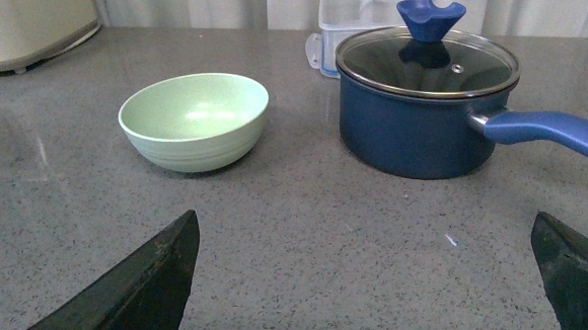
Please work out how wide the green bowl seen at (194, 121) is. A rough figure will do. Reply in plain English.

The width of the green bowl seen at (194, 121) is 5 inches.

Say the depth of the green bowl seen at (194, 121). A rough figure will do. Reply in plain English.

The camera is separated from the green bowl seen at (194, 121) by 17 inches.

